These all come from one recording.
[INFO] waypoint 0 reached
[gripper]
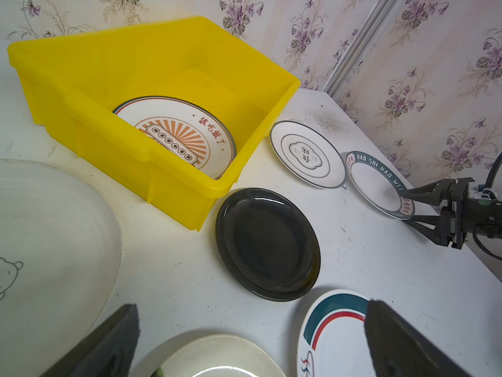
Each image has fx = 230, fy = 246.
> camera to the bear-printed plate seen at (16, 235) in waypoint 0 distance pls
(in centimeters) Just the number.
21.8
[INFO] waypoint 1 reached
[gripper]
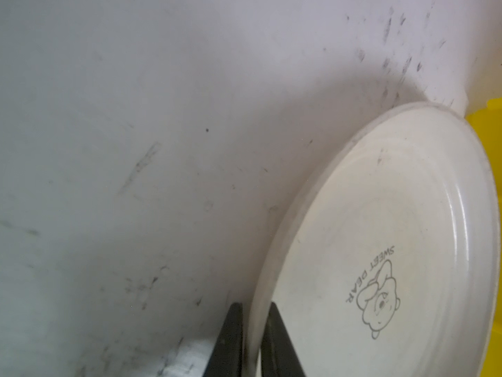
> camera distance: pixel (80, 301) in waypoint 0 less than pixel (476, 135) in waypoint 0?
Yes
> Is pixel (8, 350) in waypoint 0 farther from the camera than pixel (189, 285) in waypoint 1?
Yes
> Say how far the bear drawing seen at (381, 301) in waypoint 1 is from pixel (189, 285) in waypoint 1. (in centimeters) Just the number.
11.6
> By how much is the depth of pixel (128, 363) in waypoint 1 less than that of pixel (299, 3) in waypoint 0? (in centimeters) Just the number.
49.5
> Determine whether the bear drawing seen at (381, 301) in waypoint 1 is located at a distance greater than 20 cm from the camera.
No
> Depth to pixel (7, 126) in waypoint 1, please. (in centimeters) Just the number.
6.3
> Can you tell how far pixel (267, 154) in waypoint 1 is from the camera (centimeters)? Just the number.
10.0
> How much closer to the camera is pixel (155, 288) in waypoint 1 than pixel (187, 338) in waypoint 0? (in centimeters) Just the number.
14.1
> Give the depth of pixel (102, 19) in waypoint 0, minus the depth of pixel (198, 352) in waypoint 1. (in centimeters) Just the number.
32.5
